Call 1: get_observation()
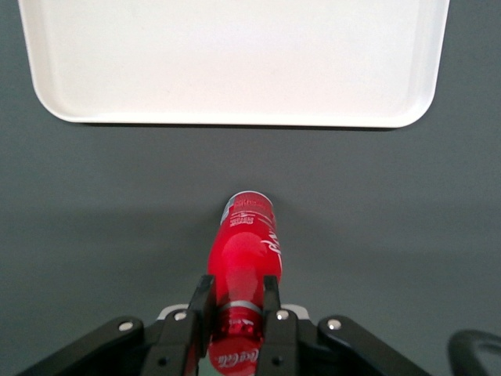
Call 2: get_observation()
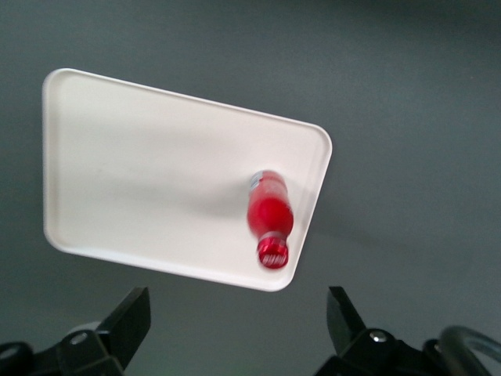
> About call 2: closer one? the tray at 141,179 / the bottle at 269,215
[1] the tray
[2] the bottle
[2] the bottle
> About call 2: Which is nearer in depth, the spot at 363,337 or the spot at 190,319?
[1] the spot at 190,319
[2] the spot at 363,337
[2] the spot at 363,337
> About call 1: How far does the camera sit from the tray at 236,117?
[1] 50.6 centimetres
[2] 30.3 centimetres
[2] 30.3 centimetres
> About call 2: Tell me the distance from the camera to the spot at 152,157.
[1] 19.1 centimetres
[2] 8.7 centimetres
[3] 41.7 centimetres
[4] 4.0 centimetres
[3] 41.7 centimetres
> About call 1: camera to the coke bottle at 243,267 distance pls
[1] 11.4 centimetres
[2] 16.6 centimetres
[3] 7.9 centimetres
[2] 16.6 centimetres
